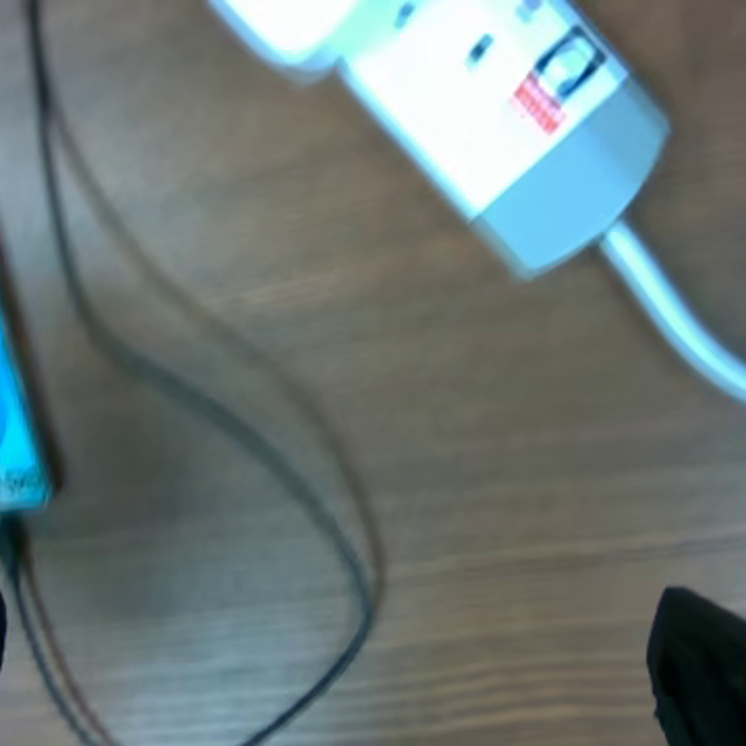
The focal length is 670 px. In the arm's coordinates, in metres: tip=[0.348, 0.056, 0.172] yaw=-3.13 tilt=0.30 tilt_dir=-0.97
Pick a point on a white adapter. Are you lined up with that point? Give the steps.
White adapter: pixel (506, 96)
Where the gripper would land: (406, 381)
Offset right in the image ≈ 0.032 m
Offset up in the image ≈ 0.102 m
Image right, in the arm's axes = (cos(yaw), sin(yaw)) = (cos(-3.13), sin(-3.13)) = (-1.000, -0.012)
Image up, in the arm's axes = (-sin(yaw), cos(yaw)) = (0.012, -1.000)
Move = offset right × image right + offset up × image up = 0.032 × (-1.000, -0.012) + 0.102 × (0.012, -1.000) = (-0.031, -0.102) m
New position = tip + move = (0.348, 0.056) + (-0.031, -0.102) = (0.317, -0.046) m
Length of the move = √((-0.031)² + (-0.102)²) = 0.107 m
Lined up (within 0.02 m)? 0.107 ≥ 0.02, so no
